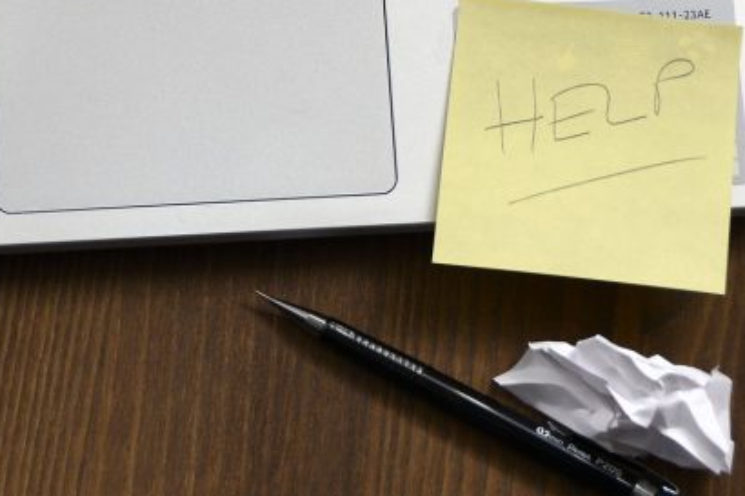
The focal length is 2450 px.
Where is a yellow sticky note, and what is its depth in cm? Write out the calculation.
Position in the image: (589, 144)
Endpoints: (447, 104), (727, 186)
Span in the image = sqrt((727 - 447)^2 + (186 - 104)^2) = 292 px
Real span: about 7.6 cm
Depth = focal length * real span / span in the image = 2450 * 7.6 / 292 = 63.8 cm
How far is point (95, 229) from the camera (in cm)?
63.0
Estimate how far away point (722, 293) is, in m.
0.64
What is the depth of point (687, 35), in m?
0.64
